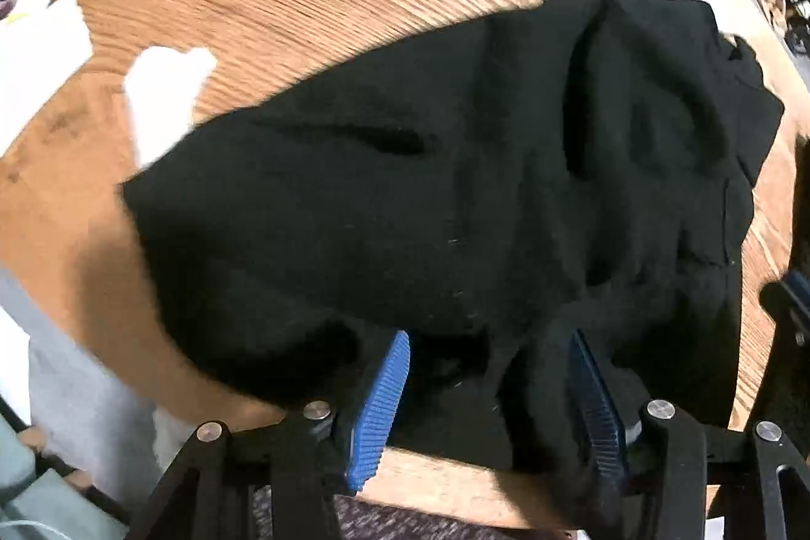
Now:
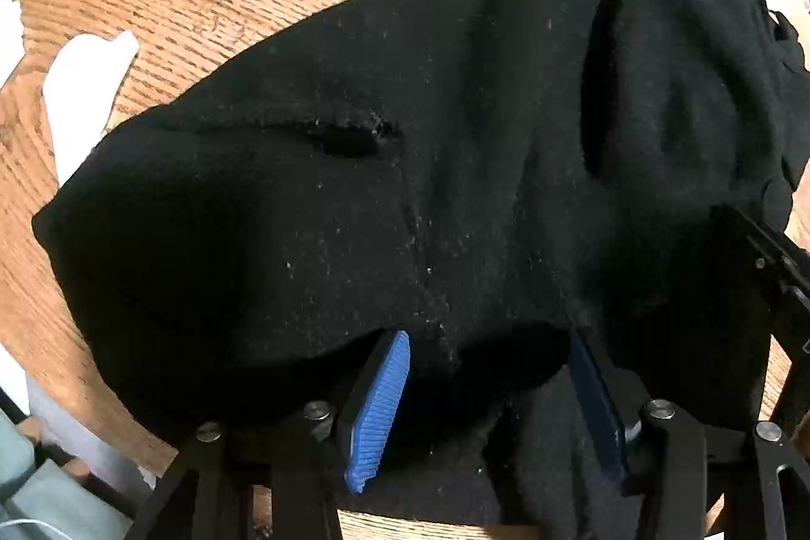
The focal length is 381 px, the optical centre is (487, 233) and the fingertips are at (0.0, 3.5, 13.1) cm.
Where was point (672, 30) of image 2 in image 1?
[635, 60]
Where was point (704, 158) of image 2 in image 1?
[667, 161]
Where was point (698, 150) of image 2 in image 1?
[660, 155]
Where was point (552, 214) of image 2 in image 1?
[545, 206]
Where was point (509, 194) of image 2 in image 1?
[511, 190]
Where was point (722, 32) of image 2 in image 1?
[677, 59]
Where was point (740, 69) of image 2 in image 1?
[694, 87]
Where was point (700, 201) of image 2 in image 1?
[665, 196]
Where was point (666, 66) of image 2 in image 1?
[632, 90]
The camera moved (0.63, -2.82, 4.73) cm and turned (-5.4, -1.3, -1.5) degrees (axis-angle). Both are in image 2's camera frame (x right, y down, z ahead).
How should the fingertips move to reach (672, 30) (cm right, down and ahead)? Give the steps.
In image 1: (635, 60)
Lens distortion: too large to triangulate
Estimated depth ≈ 13.9 cm
Right of the camera ≈ 8.3 cm
Down from the camera ≈ -9.2 cm
Offset = (right, down, depth) − fingertips = (8.3, -9.2, 13.9) − (0.0, 3.5, 13.1) = (8.3, -12.7, 0.8) cm
Would the fingertips close on that exact spot? no
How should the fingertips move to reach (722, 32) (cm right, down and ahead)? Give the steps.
In image 1: (677, 59)
Lens distortion: too large to triangulate
Estimated depth ≈ 13.9 cm
Right of the camera ≈ 11.4 cm
Down from the camera ≈ -9.7 cm
Offset = (right, down, depth) − fingertips = (11.4, -9.7, 13.9) − (0.0, 3.5, 13.1) = (11.4, -13.2, 0.8) cm
Would the fingertips close on that exact spot? no
